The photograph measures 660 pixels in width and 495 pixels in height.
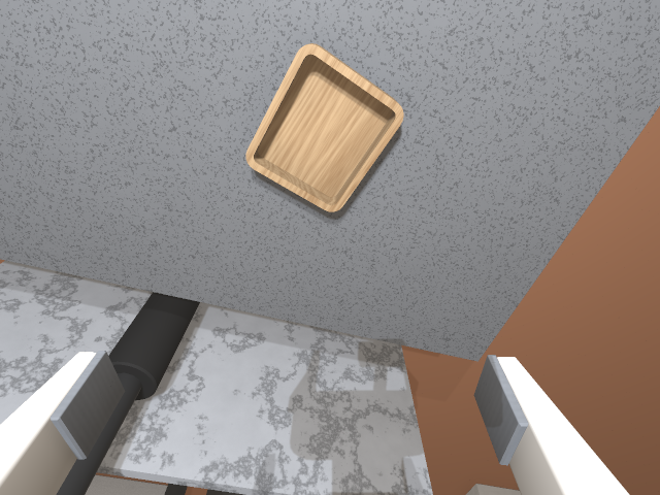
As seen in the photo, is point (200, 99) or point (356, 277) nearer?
point (200, 99)

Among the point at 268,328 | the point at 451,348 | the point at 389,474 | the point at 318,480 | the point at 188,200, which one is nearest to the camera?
the point at 188,200

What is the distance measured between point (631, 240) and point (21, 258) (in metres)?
1.731

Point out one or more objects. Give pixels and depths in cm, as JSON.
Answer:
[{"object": "tray", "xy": [323, 129], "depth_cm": 37.3}]

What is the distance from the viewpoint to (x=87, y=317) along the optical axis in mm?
714

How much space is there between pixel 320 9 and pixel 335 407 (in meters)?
0.643

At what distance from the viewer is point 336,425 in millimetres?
665

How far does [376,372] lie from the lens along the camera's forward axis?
2.619 feet

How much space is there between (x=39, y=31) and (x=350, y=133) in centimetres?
30.5

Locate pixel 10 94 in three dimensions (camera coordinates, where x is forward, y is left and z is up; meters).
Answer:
(0.362, 0.322, 0.154)

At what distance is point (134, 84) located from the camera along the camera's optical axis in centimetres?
35.6

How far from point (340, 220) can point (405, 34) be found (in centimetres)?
20.0

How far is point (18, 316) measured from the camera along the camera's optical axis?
675mm

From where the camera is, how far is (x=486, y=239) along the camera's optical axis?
0.442m

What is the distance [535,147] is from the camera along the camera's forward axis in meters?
0.384

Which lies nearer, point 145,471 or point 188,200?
point 188,200

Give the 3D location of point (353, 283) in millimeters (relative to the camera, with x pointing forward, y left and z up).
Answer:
(479, -31, -47)

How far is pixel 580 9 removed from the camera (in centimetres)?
32.0
